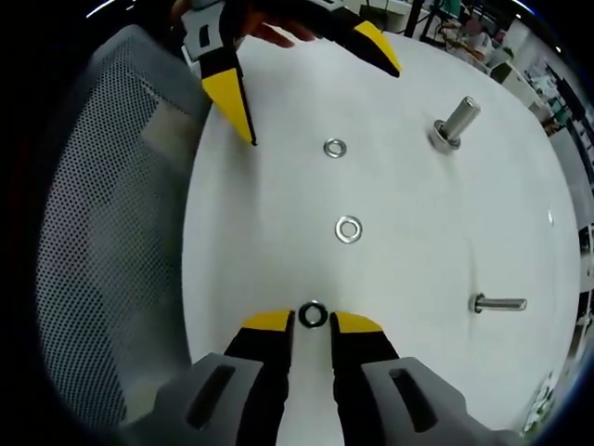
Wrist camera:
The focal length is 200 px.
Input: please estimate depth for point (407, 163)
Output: 14.9 cm
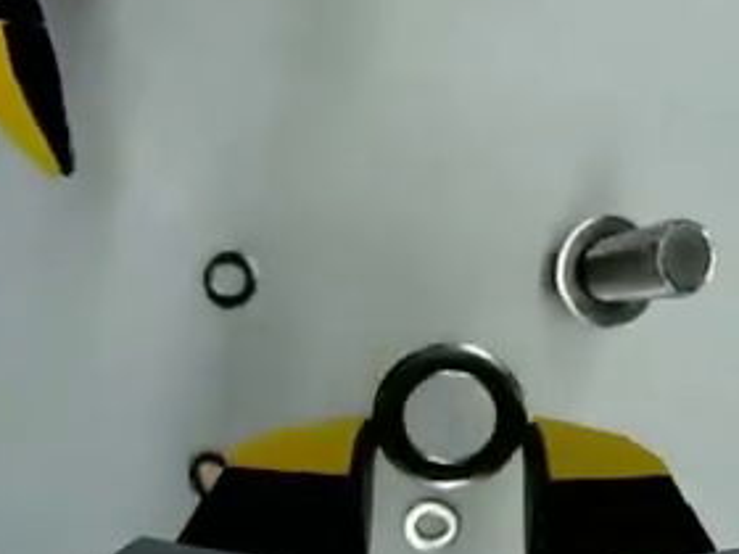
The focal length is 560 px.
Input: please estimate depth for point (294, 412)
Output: 18.3 cm
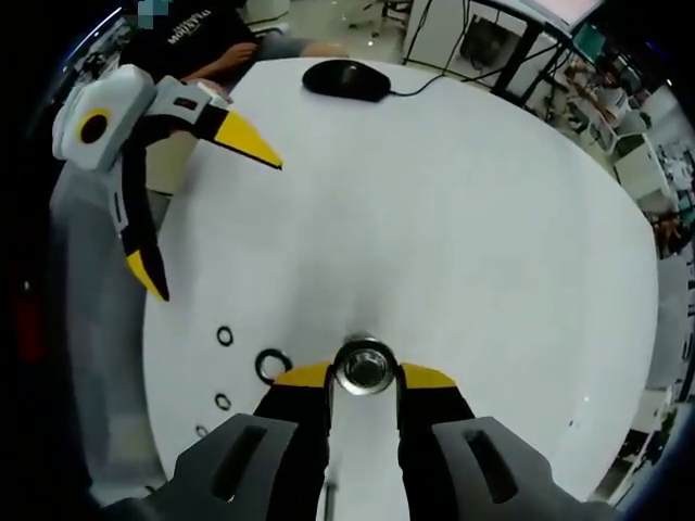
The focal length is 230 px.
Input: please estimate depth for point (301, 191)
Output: 20.0 cm
